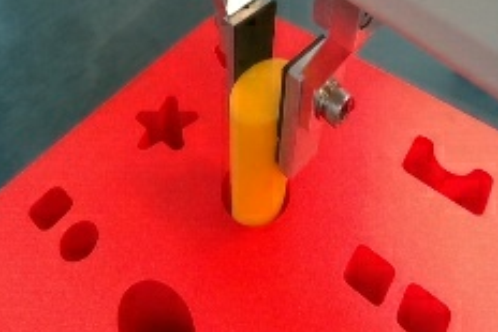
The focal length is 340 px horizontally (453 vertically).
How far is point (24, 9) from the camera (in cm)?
24.1
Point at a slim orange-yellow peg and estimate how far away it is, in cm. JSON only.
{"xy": [258, 187], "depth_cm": 14.7}
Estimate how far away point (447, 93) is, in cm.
28.8
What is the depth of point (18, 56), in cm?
23.8
